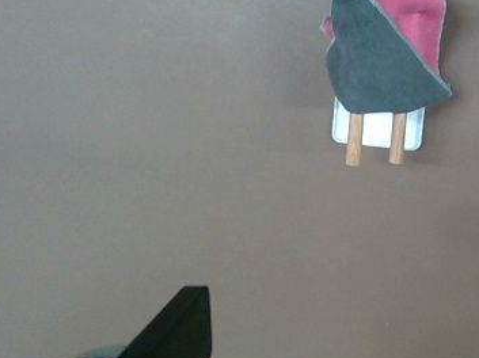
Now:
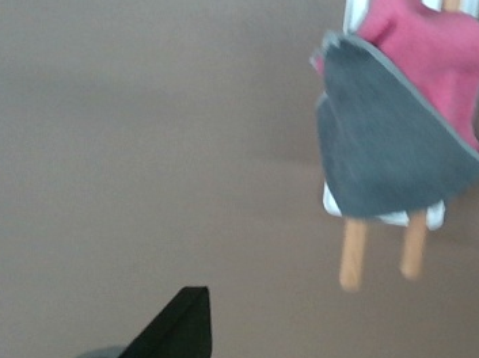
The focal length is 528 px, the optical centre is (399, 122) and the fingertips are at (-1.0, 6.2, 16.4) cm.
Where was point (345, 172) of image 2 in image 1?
[347, 80]
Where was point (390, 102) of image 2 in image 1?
[375, 27]
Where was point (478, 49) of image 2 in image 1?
out of view
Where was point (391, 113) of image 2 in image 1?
[376, 35]
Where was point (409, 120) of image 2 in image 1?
[388, 41]
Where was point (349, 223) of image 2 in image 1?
[351, 116]
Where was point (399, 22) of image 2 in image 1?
out of view
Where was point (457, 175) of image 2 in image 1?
[424, 85]
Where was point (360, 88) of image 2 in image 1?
[356, 18]
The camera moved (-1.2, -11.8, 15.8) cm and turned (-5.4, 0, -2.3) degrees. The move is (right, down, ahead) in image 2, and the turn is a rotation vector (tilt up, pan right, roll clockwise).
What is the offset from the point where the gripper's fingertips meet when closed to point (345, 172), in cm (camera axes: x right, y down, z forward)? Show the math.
In image 1: (347, 80)
Lens distortion: small
Corrected for the turn = (347, 80) rotated by (5.4, 0, 2.3) degrees = (349, 27)
Disparity in y = 27 − 172 = -145 px
Pixels from centre = 27 − 122 = -95 px
Depth = (focal length × move down − pixels from centre × move ahead) ÷ disparity = (528 × (-11.8) − (-95) × 15.8) ÷ (-145) = (-6230.4 − (-1501)) ÷ (-145) = -4729.4 ÷ (-145) = 32.6 cm
Right of the camera = (x − centre x) × depth ÷ focal length = (345 − 399) × 32.6 ÷ 528 = -3.3 cm
Down from the camera = (y − centre y) × depth ÷ focal length = (172 − 122) × 32.6 ÷ 528 = 3.1 cm
Offset = (right, down, depth) − fingertips = (-3.3, 3.1, 32.6) − (-1.0, 6.2, 16.4) = (-2.3, -3.1, 16.2) cm
Between the fingers? no
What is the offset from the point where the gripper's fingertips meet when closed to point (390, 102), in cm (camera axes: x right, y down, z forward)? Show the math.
In image 1: (375, 27)
Lens distortion: small
Corrected for the turn = (375, 27) rotated by (5.4, 0, 2.3) degrees = (379, -26)
Disparity in y = -26 − 102 = -128 px
Pixels from centre = -26 − 122 = -148 px
Depth = (focal length × move down − pixels from centre × move ahead) ÷ disparity = (528 × (-11.8) − (-148) × 15.8) ÷ (-128) = (-6230.4 − (-2338.4)) ÷ (-128) = -3892 ÷ (-128) = 30.4 cm
Right of the camera = (x − centre x) × depth ÷ focal length = (390 − 399) × 30.4 ÷ 528 = -0.5 cm
Down from the camera = (y − centre y) × depth ÷ focal length = (102 − 122) × 30.4 ÷ 528 = -1.2 cm
Offset = (right, down, depth) − fingertips = (-0.5, -1.2, 30.4) − (-1.0, 6.2, 16.4) = (0.5, -7.4, 14.0) cm
Between the fingers? no
